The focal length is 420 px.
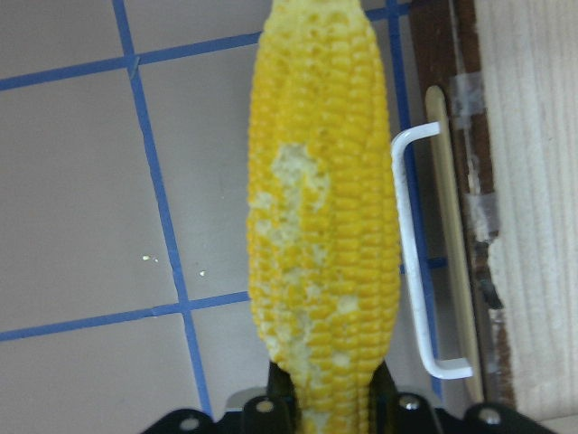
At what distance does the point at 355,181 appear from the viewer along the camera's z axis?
0.395 ft

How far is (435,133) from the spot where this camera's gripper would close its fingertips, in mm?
158

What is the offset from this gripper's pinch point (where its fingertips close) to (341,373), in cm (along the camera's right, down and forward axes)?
(0.3, -1.1, -3.4)

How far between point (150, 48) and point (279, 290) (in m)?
0.335

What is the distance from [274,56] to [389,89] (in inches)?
11.67

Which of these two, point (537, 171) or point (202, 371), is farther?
point (202, 371)

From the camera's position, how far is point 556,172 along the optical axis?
282mm

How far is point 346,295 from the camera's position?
123 mm

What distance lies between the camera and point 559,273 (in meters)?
0.295

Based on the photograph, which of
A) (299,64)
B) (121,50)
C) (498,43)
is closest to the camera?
(299,64)

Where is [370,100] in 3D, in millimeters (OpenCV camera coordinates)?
(23, -34, 122)

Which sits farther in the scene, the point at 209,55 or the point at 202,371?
the point at 202,371

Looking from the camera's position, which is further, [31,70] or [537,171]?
[31,70]

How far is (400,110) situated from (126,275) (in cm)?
31.0

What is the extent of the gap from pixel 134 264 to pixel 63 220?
0.079 meters

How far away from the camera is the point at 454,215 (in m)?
0.256

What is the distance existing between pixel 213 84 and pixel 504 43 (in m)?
0.241

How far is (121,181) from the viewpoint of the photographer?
401mm

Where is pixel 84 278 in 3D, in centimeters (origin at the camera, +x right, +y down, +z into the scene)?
(-20.6, 6.0, 41.6)

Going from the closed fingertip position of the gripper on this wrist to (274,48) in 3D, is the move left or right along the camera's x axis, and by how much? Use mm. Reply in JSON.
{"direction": "left", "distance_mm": 17}

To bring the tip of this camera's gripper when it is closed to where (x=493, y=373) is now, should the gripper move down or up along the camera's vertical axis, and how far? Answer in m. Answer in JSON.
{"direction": "down", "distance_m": 0.032}

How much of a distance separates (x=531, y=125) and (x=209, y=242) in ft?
0.947

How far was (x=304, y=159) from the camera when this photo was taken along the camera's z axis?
0.389 ft

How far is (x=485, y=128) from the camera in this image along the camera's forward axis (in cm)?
21.1

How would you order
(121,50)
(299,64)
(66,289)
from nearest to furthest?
(299,64), (121,50), (66,289)

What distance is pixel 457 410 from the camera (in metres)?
0.448

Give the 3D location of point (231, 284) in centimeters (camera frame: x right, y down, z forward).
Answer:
(-6.0, 6.6, 41.9)
